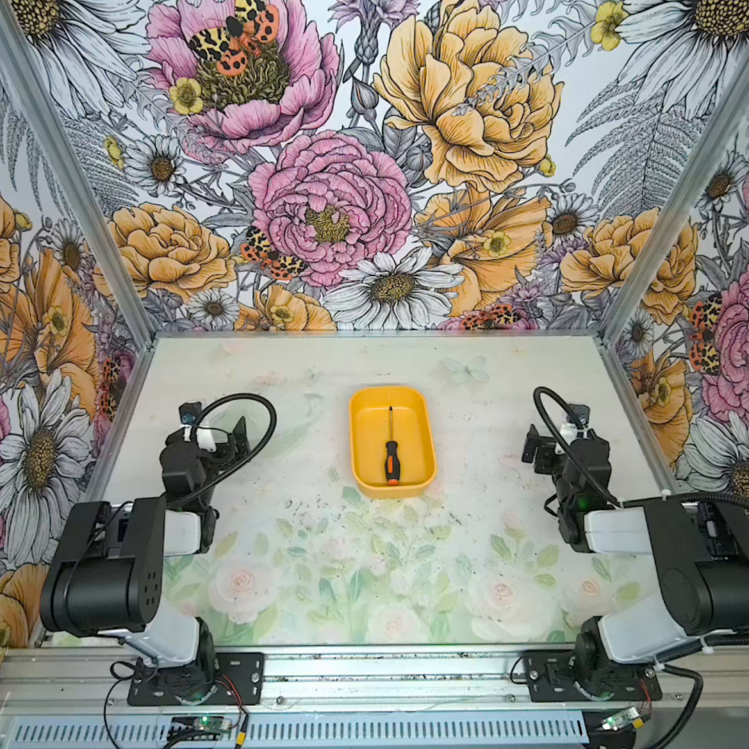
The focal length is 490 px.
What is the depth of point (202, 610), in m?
0.820
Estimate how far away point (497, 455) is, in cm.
101.9
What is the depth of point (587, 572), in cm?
86.2
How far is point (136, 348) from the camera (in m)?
1.244
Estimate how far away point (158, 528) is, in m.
0.506
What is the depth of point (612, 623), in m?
0.643
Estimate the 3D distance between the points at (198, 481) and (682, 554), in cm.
62.4
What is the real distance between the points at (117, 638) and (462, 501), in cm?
63.5
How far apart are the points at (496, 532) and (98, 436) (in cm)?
85.5
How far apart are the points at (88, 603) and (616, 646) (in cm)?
63.7
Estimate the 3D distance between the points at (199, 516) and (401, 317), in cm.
73.3
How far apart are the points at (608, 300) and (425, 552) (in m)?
0.789
